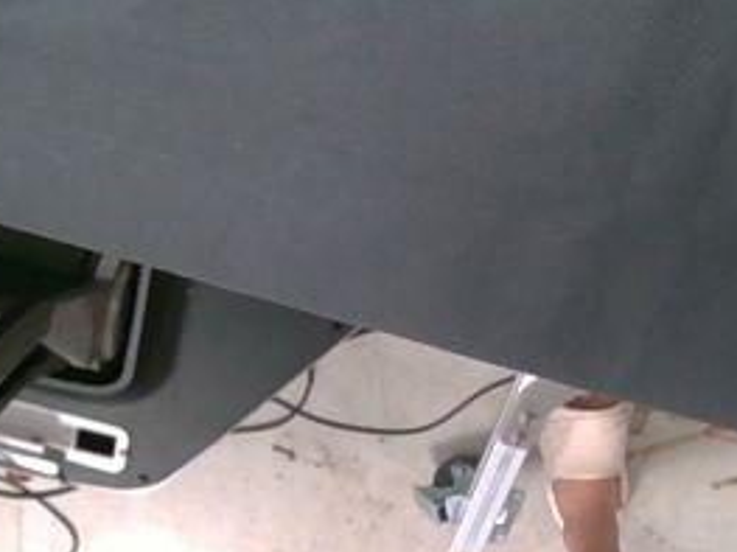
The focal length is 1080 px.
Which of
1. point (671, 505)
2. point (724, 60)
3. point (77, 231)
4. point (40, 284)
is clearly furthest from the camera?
point (671, 505)

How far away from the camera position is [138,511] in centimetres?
156.4

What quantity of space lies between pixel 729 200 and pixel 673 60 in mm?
37

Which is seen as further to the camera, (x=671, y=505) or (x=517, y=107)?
(x=671, y=505)

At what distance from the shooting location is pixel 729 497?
147.8cm

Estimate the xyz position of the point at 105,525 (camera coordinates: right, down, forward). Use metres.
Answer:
(-0.382, 0.364, 1.580)

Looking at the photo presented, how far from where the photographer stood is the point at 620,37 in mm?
227

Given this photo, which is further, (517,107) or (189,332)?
(189,332)

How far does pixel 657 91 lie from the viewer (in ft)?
0.760

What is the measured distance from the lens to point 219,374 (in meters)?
1.012

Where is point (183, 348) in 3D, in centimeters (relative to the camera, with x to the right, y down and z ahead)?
(-16.7, 6.7, 99.1)

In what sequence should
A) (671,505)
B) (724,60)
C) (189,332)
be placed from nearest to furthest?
(724,60)
(189,332)
(671,505)

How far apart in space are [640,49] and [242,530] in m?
1.428

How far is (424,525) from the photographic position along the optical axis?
154.2 cm

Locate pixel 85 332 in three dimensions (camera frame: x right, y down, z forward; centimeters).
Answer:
(-24.0, 4.8, 92.8)

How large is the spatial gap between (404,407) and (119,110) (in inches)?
47.80

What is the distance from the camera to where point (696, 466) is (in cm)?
145.5

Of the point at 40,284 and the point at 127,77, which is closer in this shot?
the point at 127,77

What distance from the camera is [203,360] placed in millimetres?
1000

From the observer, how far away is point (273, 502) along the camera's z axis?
1.539m

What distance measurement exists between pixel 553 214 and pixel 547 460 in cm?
117.1

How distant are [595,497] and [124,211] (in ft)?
3.764

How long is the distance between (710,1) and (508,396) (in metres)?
1.218
